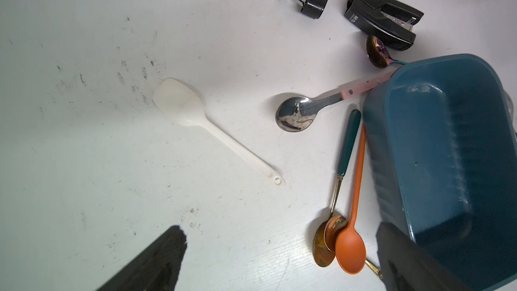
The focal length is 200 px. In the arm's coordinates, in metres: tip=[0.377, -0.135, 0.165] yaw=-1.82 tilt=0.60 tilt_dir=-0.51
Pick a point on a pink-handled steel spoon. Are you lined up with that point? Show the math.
Pink-handled steel spoon: pixel (294, 114)
Where the gripper would land if lowered vertically: (261, 179)
Error right in the picture ≈ 0.035 m
Error up in the picture ≈ 0.072 m
Picture right, in the arm's axes = (cos(yaw), sin(yaw)) = (cos(-1.82), sin(-1.82)) = (-0.247, -0.969)
Picture up, in the arm's axes = (-sin(yaw), cos(yaw)) = (0.969, -0.247)
Move = error right * picture right + error up * picture up = 0.035 * (-0.247, -0.969) + 0.072 * (0.969, -0.247) = (0.061, -0.052) m
Goal = tip + move = (0.377, -0.135) + (0.061, -0.052) = (0.438, -0.187) m
Length of the move = sqrt(0.061^2 + (-0.052)^2) = 0.080 m
Lined up (within 0.02 m)? 0.080 >= 0.02, so no
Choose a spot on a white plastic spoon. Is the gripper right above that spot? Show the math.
White plastic spoon: pixel (182, 104)
Where the gripper would land if lowered vertically: (261, 179)
Error right in the picture ≈ -0.094 m
Error up in the picture ≈ 0.084 m
Picture right, in the arm's axes = (cos(yaw), sin(yaw)) = (cos(-1.82), sin(-1.82)) = (-0.247, -0.969)
Picture up, in the arm's axes = (-sin(yaw), cos(yaw)) = (0.969, -0.247)
Move = error right * picture right + error up * picture up = -0.094 * (-0.247, -0.969) + 0.084 * (0.969, -0.247) = (0.105, 0.070) m
Goal = tip + move = (0.377, -0.135) + (0.105, 0.070) = (0.482, -0.065) m
Length of the move = sqrt(0.105^2 + 0.070^2) = 0.126 m
Lined up (within 0.02 m)? 0.126 >= 0.02, so no
